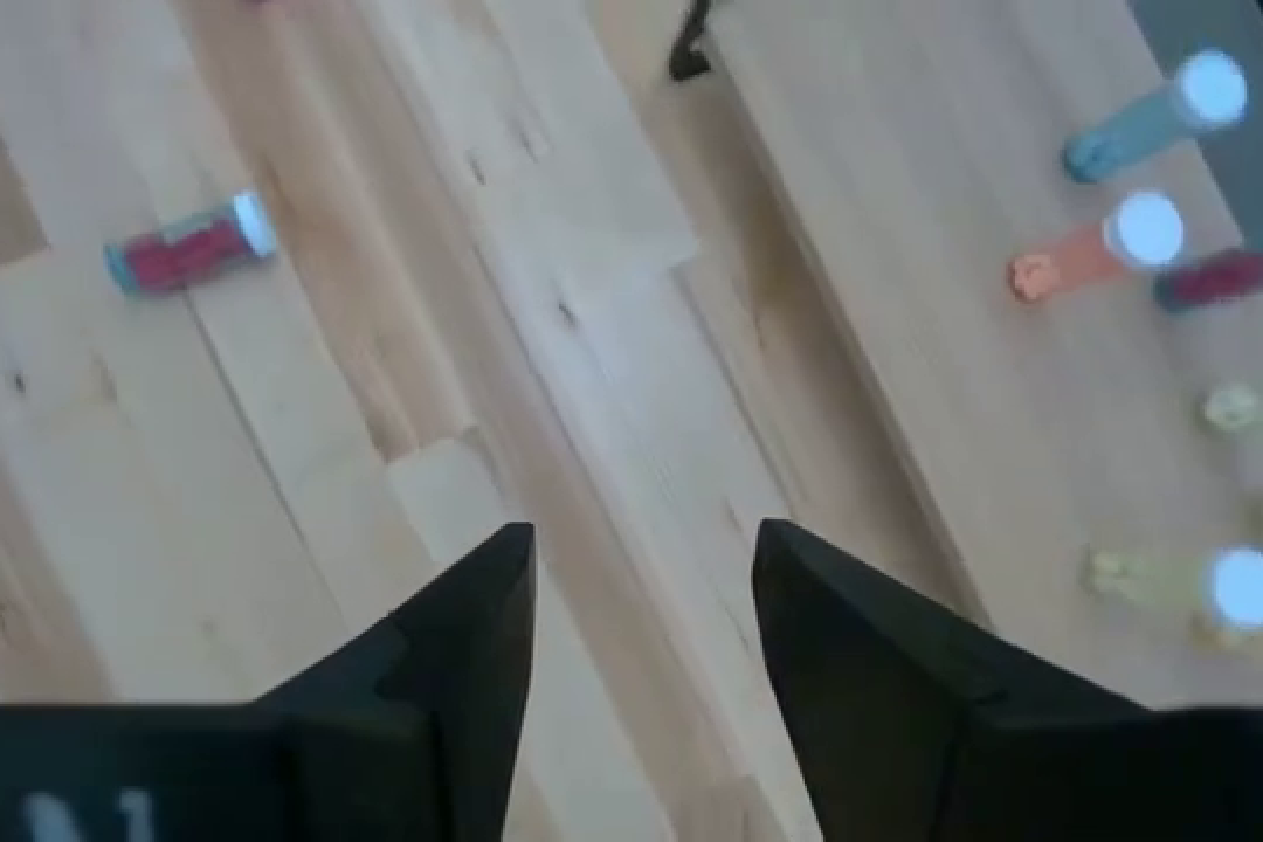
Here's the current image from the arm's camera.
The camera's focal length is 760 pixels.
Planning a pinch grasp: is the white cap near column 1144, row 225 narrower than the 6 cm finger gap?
yes

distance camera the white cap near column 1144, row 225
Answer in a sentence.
The estimated depth of the white cap near column 1144, row 225 from the camera is 26.8 cm.

